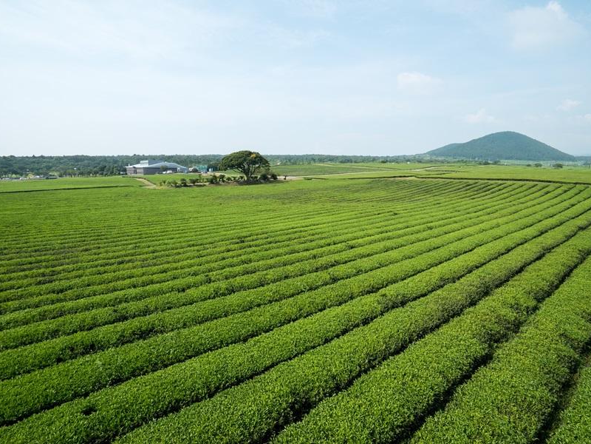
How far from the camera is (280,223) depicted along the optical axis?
3321 cm

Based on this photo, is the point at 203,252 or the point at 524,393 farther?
the point at 203,252

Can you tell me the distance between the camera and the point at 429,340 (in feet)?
37.0

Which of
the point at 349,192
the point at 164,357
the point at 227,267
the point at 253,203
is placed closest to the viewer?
the point at 164,357

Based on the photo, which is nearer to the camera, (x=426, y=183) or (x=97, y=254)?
(x=97, y=254)

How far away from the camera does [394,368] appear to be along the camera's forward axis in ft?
31.9

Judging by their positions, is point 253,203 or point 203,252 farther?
point 253,203

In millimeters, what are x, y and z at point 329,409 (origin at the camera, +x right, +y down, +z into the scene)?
(907, 4920, 8211)

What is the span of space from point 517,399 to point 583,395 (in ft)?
6.82

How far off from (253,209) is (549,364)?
1553 inches

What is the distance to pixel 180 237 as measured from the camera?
1071 inches

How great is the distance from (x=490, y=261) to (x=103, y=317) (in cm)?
2105

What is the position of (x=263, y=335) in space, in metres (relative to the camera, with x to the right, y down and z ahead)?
(-1.18, 4.20, 11.65)

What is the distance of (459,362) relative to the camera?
9.95 m

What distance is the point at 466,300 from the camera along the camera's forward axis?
14.2 metres

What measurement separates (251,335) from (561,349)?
10876mm

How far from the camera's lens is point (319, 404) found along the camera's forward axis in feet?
27.7

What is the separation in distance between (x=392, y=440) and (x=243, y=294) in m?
9.31

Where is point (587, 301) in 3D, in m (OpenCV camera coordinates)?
(13.19, 3.59, 13.81)

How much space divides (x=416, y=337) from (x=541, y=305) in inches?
273

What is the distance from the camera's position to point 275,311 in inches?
527

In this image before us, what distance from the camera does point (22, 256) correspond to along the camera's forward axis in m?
21.8

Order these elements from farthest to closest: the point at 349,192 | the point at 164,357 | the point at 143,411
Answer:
the point at 349,192 > the point at 164,357 > the point at 143,411
